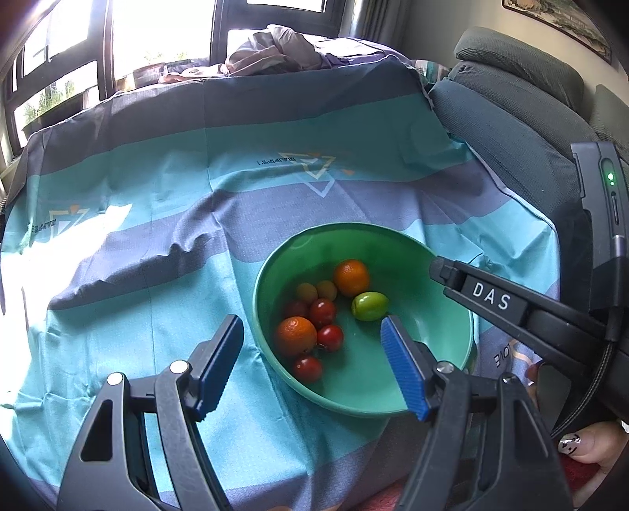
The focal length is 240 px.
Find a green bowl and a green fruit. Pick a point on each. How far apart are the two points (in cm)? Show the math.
Green bowl: at (433, 315), depth ~ 23.9 cm
Green fruit: at (370, 306), depth ~ 24.5 cm
Difference across the image ~ 7.4 cm
Depth difference = 24.5 - 23.9 = 0.6 cm
Straight-line distance = sqrt(difference across the image**2 + depth difference**2) = sqrt(7.4**2 + 0.6**2) = 7.4 cm
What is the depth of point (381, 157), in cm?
55.8
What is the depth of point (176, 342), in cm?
21.8
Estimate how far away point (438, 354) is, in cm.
20.5
